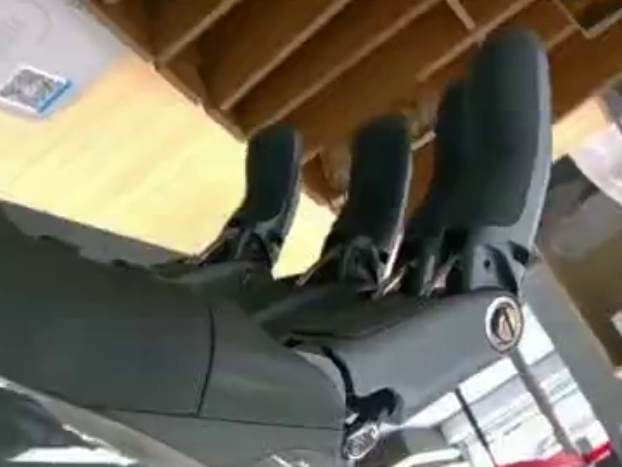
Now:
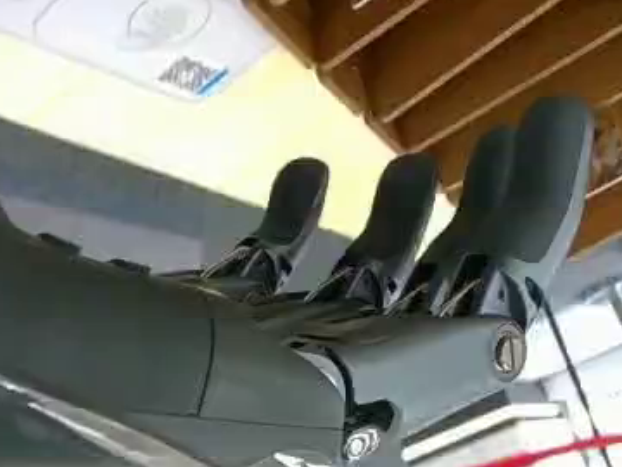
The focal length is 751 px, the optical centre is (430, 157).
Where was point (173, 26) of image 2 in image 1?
[12, 38]
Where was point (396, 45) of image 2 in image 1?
[229, 40]
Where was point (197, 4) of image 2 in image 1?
[35, 14]
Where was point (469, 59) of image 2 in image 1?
[294, 44]
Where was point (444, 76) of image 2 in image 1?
[274, 61]
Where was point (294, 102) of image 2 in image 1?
[143, 121]
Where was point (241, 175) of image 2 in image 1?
[95, 201]
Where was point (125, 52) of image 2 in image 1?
out of view
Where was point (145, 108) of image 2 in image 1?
out of view
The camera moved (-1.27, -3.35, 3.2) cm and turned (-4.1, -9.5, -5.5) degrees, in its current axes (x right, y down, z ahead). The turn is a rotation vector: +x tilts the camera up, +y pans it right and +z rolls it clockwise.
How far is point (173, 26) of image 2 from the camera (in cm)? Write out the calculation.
Same point in image 1: (12, 38)
Lens distortion: small
Corrected for the turn = (12, 38) rotated by (4.1, 9.5, 5.5) degrees = (172, -39)
Parallax in y = -39 - 26 = -65 px
Pixels from centre = -39 - 157 = -196 px
Depth = (focal length × move down - pixels from centre × move ahead) / parallax = (751 × (-3.35) - (-196) × 3.2) / (-65) = (-2515.85 - (-627.2)) / (-65) = -1888.65 / (-65) = 29.1 cm
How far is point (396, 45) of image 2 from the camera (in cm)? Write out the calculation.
Same point in image 1: (229, 40)
Lens distortion: small
Corrected for the turn = (229, 40) rotated by (4.1, 9.5, 5.5) degrees = (370, -24)
Parallax in y = -24 - 45 = -69 px
Pixels from centre = -24 - 157 = -181 px
Depth = (focal length × move down - pixels from centre × move ahead) / parallax = (751 × (-3.35) - (-181) × 3.2) / (-69) = (-2515.85 - (-579.2)) / (-69) = -1936.65 / (-69) = 28.1 cm
